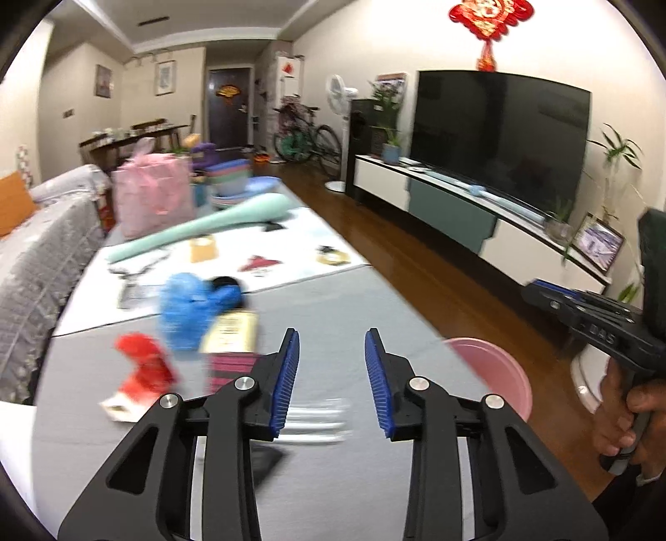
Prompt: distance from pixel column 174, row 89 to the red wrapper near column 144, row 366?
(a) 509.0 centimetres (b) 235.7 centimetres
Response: a

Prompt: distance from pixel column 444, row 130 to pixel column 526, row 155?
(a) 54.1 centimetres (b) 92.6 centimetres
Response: a

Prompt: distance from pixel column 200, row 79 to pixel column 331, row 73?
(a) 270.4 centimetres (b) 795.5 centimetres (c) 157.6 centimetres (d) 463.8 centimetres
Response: a

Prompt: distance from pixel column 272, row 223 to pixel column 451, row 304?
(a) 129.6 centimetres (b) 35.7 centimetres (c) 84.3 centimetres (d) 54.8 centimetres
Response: c

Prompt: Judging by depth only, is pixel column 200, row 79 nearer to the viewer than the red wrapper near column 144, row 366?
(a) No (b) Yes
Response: a

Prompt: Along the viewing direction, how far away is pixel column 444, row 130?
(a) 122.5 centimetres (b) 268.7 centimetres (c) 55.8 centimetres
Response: a

